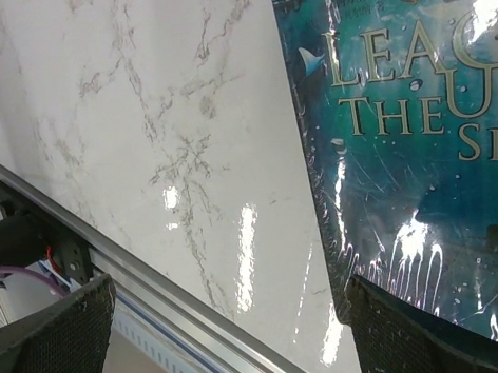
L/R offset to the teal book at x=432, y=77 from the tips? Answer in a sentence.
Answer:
The left/right gap between the gripper fingers and the teal book at x=432, y=77 measures 6 centimetres right.
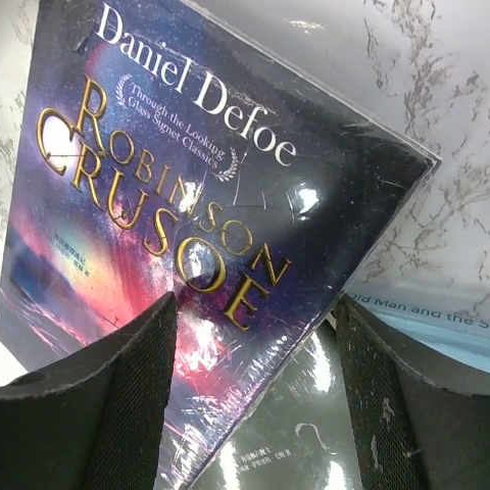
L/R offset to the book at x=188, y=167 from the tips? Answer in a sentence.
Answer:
The left/right gap between the gripper fingers and the book at x=188, y=167 measures 2 centimetres left.
